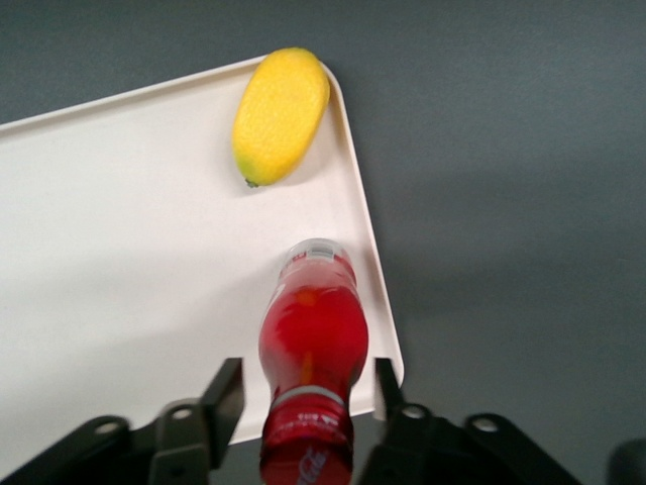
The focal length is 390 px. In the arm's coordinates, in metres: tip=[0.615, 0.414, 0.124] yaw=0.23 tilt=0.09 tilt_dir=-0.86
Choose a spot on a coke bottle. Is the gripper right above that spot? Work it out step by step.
Coke bottle: at (312, 348)
Spot straight below the gripper: (303, 376)
Error right in the image ≈ 0.004 m
Error up in the image ≈ 0.011 m
Image right, in the arm's axes = (cos(yaw), sin(yaw)) = (cos(0.23), sin(0.23)) = (0.974, 0.228)
Image up, in the arm's axes = (-sin(yaw), cos(yaw)) = (-0.228, 0.974)
Move = error right × image right + error up × image up = 0.004 × (0.974, 0.228) + 0.011 × (-0.228, 0.974) = (0.001, 0.012) m
Goal = tip + move = (0.615, 0.414) + (0.001, 0.012) = (0.616, 0.426) m
Distance to move = √(0.001² + 0.012²) = 0.012 m
Lined up (within 0.02 m)? 0.012 < 0.02, so yes
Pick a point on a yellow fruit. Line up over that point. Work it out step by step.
Yellow fruit: at (281, 115)
Spot straight below the gripper: (303, 376)
Error right in the image ≈ -0.012 m
Error up in the image ≈ 0.110 m
Image right, in the arm's axes = (cos(yaw), sin(yaw)) = (cos(0.23), sin(0.23)) = (0.974, 0.228)
Image up, in the arm's axes = (-sin(yaw), cos(yaw)) = (-0.228, 0.974)
Move = error right × image right + error up × image up = -0.012 × (0.974, 0.228) + 0.110 × (-0.228, 0.974) = (-0.037, 0.104) m
Goal = tip + move = (0.615, 0.414) + (-0.037, 0.104) = (0.578, 0.518) m
Distance to move = √((-0.037)² + 0.104²) = 0.110 m
Lined up already (within 0.02 m)? 0.110 ≥ 0.02, so no
